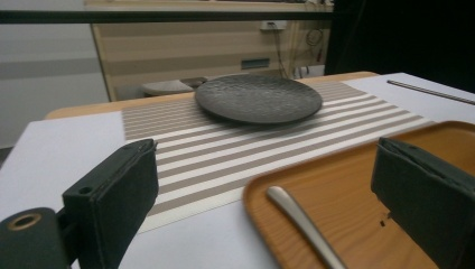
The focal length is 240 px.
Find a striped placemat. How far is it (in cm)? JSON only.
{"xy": [224, 148], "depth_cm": 29.9}
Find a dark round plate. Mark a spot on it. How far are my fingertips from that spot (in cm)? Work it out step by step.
Where the fingertips would meet: at (258, 150), depth ≈ 11.4 cm
Dark round plate: at (258, 98), depth ≈ 42.8 cm
Forward = object depth - fingertip depth = 42.8 - 11.4 = 31.4 cm
Right of the fingertips ≈ 2.5 cm
Down from the fingertips ≈ -7.1 cm
Distance = √(forward² + right² + down²) = √(31.4² + 2.5² + (-7.1)²) = 32.3 cm
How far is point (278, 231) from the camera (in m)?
0.193
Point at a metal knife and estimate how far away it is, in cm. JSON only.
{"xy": [303, 223], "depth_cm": 19.4}
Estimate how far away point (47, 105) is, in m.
1.201
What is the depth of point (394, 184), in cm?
8.2
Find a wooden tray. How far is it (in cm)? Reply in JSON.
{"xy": [346, 185], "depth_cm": 24.4}
